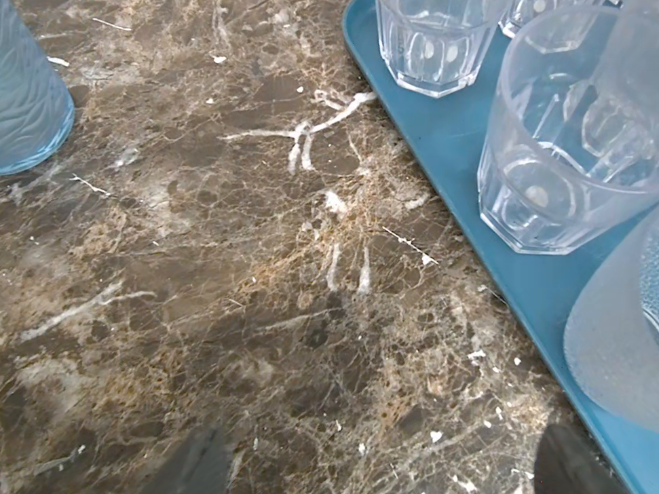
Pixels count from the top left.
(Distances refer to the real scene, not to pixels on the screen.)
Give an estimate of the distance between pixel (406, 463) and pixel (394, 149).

approx. 153 mm

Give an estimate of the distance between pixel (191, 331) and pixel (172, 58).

approx. 165 mm

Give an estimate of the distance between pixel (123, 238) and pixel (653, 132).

approx. 264 mm

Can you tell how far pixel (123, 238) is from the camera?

approx. 253 mm

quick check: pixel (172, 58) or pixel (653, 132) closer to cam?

pixel (653, 132)

